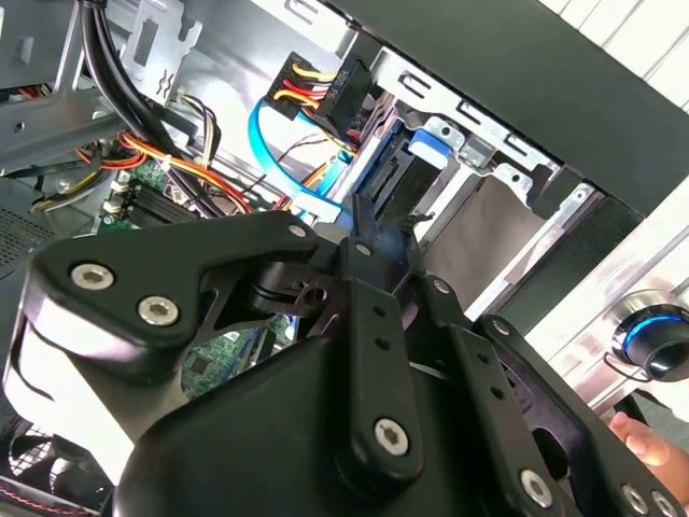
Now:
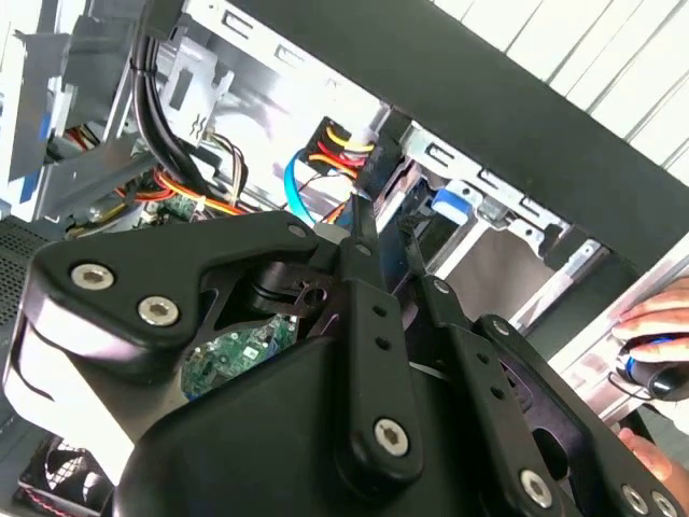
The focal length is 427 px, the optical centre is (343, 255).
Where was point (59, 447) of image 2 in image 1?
[27, 433]
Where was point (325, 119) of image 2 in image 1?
[292, 55]
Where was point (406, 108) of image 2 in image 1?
[375, 27]
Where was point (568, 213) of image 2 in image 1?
[559, 151]
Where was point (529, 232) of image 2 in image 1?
[515, 178]
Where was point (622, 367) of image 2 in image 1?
[618, 347]
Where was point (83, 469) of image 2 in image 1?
[51, 455]
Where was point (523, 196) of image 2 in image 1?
[509, 132]
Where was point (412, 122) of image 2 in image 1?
[383, 47]
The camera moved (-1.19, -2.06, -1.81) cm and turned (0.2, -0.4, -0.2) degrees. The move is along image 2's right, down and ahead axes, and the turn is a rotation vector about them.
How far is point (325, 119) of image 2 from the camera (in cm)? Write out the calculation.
Same point in image 1: (292, 55)
Lens distortion: small
Corrected for the turn = (292, 55) rotated by (-0.2, 0.4, 0.2) degrees = (296, 57)
Parallax in y = 57 − 119 = -62 px
Pixels from centre = 57 − 255 = -198 px
Depth = (focal length × move down − pixels from centre × move ahead) ÷ parallax = (427 × (-2.06) − (-198) × (-1.81)) ÷ (-62) = (-879.62 − 358.38) ÷ (-62) = -1238 ÷ (-62) = 20.0 cm
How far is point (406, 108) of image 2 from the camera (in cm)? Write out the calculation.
Same point in image 1: (375, 27)
Lens distortion: small
Corrected for the turn = (375, 27) rotated by (-0.2, 0.4, 0.2) degrees = (379, 29)
Parallax in y = 29 − 108 = -79 px
Pixels from centre = 29 − 255 = -226 px
Depth = (focal length × move down − pixels from centre × move ahead) ÷ parallax = (427 × (-2.06) − (-226) × (-1.81)) ÷ (-79) = (-879.62 − 409.06) ÷ (-79) = -1288.68 ÷ (-79) = 16.3 cm
